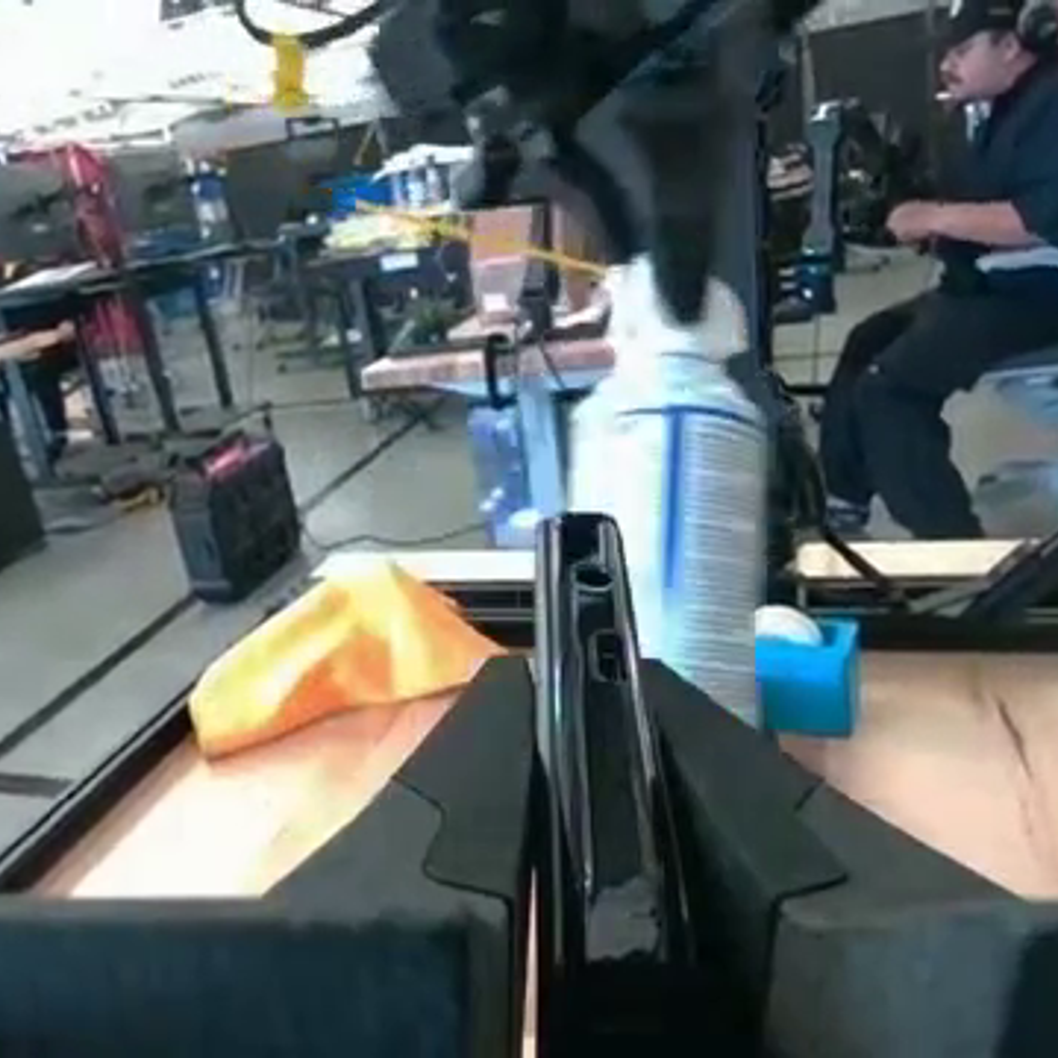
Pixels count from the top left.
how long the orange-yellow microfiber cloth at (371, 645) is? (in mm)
185 mm
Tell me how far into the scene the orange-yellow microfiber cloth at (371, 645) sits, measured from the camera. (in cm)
65.4 cm
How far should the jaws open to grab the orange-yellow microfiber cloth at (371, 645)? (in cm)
8.7 cm
